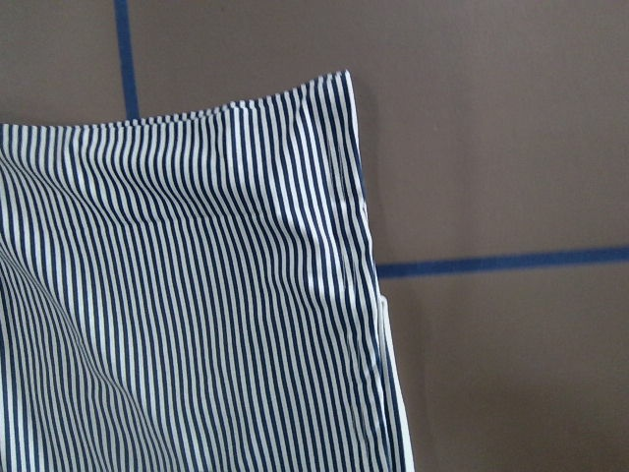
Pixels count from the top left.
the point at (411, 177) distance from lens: 294 millimetres.
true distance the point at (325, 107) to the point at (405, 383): 188 millimetres.
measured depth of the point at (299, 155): 300 millimetres.
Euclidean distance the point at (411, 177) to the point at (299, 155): 74 millimetres.
